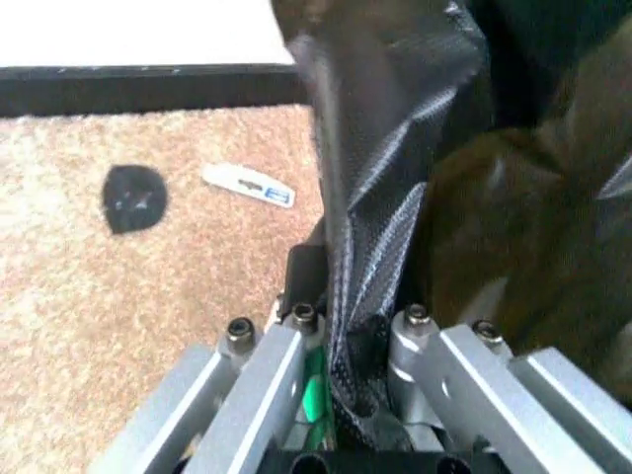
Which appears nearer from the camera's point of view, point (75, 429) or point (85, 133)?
point (75, 429)

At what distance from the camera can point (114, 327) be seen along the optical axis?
0.314 metres

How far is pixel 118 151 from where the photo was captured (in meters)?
0.354

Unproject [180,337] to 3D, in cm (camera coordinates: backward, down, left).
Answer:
(-32.9, 7.5, 13.9)

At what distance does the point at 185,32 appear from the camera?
0.318 m

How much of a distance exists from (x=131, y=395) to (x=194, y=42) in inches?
10.61

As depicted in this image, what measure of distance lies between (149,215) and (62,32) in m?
0.144

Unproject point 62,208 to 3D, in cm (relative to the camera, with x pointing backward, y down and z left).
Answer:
(-32.4, -2.4, 25.8)

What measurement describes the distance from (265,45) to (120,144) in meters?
0.182

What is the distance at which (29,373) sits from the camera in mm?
283

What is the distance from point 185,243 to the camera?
35.7cm

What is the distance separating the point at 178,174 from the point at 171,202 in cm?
2.8

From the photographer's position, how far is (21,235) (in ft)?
1.009

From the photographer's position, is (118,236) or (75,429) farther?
(118,236)

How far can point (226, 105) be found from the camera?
0.405 metres

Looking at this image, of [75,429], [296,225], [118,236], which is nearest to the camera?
[75,429]

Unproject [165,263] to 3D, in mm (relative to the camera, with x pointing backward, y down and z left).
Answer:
(-345, 18, 162)

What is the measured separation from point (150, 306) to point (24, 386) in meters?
0.109

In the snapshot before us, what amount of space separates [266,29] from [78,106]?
21.1cm

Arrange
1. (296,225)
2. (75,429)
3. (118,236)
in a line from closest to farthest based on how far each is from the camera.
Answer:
(75,429) < (118,236) < (296,225)

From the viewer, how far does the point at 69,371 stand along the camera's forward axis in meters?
0.293

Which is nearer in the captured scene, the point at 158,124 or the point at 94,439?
the point at 94,439

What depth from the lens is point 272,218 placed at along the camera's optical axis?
39.6cm
